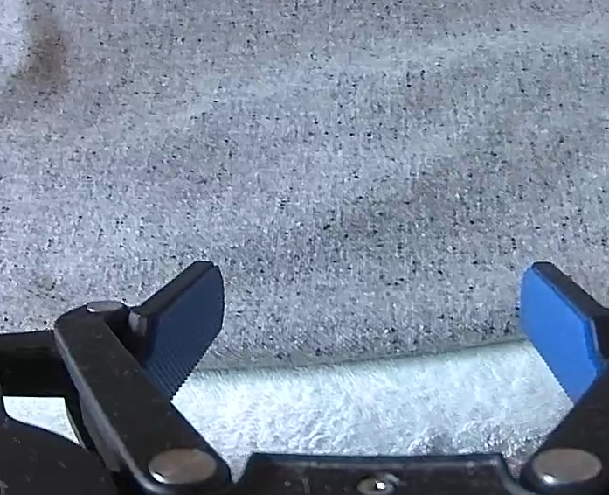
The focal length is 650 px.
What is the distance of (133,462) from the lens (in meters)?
0.069

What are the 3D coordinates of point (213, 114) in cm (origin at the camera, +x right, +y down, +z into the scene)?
(-3.5, -5.0, 24.6)

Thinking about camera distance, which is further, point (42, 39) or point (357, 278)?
point (42, 39)

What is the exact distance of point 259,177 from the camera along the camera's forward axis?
229mm

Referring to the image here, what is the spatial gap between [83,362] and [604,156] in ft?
0.632

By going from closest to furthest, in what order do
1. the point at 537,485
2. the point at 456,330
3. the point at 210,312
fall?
the point at 537,485, the point at 210,312, the point at 456,330

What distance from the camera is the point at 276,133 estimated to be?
23.9 centimetres

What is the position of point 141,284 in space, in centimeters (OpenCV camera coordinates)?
(-5.3, 1.3, 21.2)

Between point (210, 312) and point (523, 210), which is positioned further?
point (523, 210)

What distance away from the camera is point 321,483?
0.066m

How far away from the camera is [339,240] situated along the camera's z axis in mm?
212

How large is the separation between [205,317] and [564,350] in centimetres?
7.1

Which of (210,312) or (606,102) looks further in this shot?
(606,102)

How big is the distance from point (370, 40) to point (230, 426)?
163 mm

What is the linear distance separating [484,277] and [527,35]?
0.372 ft

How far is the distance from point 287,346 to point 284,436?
0.027 metres

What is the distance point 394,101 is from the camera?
23.7cm

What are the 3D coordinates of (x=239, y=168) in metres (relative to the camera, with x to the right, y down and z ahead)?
(-0.023, -0.028, 0.233)

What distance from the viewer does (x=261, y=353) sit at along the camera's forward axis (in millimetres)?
194

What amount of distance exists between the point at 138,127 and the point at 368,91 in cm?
9.0

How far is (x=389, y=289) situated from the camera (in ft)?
0.668

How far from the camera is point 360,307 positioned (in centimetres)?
19.8

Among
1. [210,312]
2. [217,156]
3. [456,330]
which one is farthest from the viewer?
[217,156]
